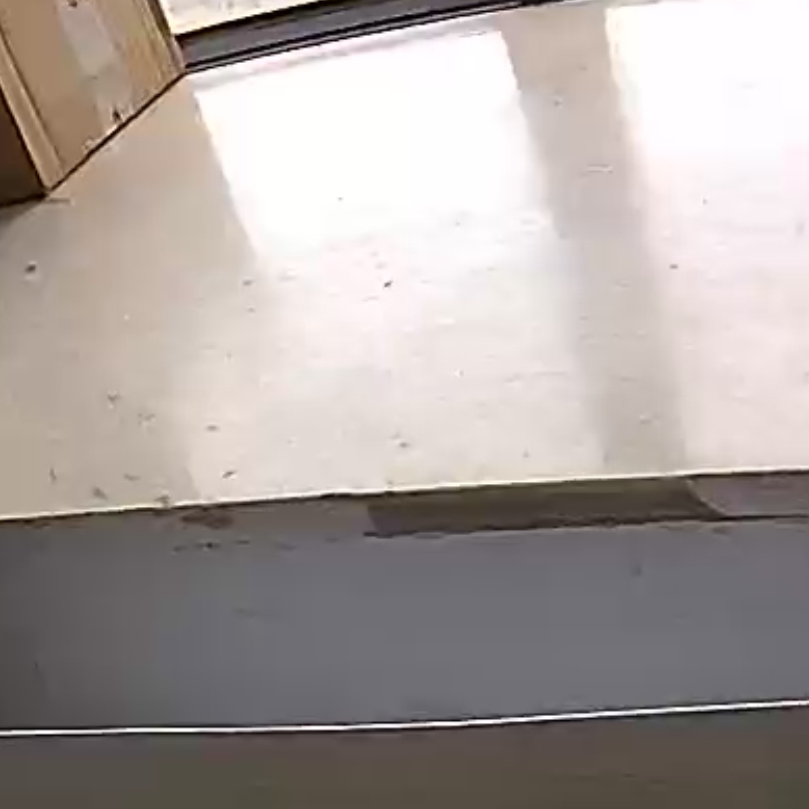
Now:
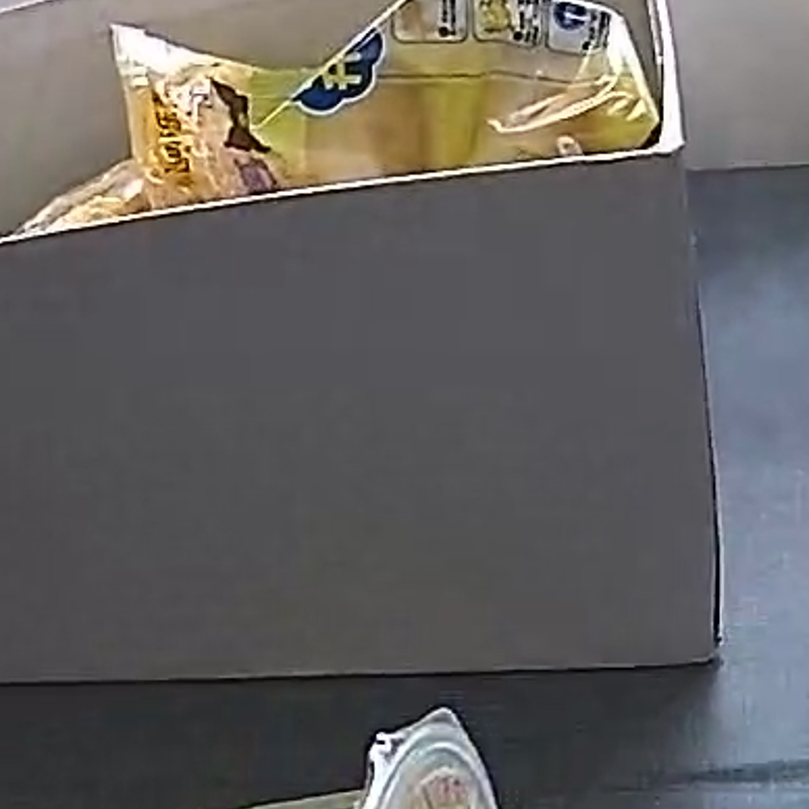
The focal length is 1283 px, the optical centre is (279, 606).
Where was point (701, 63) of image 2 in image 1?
out of view
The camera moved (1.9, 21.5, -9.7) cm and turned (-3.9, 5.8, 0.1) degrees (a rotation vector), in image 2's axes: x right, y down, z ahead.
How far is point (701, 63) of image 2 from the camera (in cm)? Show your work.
In image 1: out of view, so can't triangulate
Depth by eye ≈ 42.3 cm
